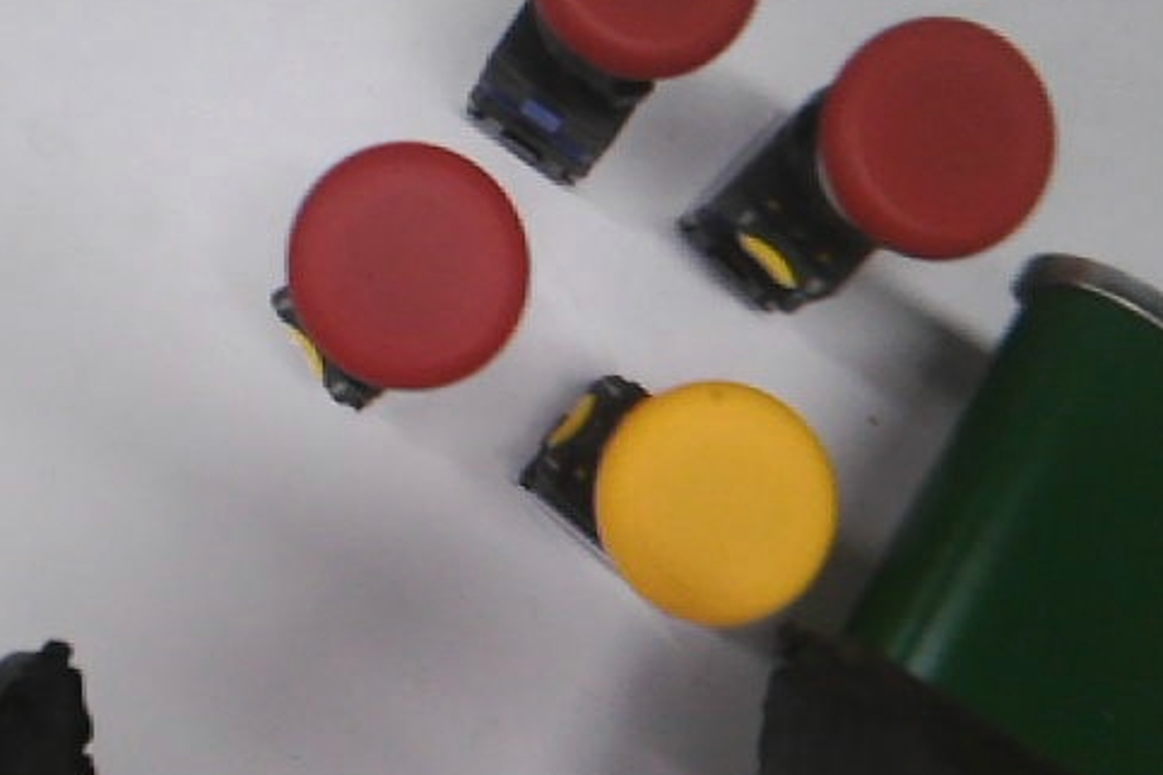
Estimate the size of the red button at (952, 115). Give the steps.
Physical size: about 3.8 cm
Edge pixels: (872, 236), (1004, 38)
Apparent size = sqrt((1004 - 872)^2 + (236 - 38)^2) = 238 px
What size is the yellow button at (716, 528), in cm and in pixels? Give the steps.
Physical size: about 3.8 cm
Edge pixels: (716, 383), (716, 624)
Apparent size = 624 - 383 = 241 px
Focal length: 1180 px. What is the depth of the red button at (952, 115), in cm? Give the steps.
Distance from the camera = focal length * physical size / apparent size = 1180 * 3.8 / 238 = 18.8 cm
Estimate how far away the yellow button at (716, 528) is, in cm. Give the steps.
Distance from the camera = focal length * physical size / apparent size = 1180 * 3.8 / 241 = 18.6 cm
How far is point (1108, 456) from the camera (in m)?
0.20
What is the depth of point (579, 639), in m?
0.26
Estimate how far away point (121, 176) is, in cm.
25.3
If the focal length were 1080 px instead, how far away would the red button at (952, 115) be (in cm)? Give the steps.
Distance from the camera = focal length * physical size / apparent size = 1080 * 3.8 / 238 = 17.2 cm
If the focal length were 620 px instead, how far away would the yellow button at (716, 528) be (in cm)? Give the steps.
Distance from the camera = focal length * physical size / apparent size = 620 * 3.8 / 241 = 9.8 cm
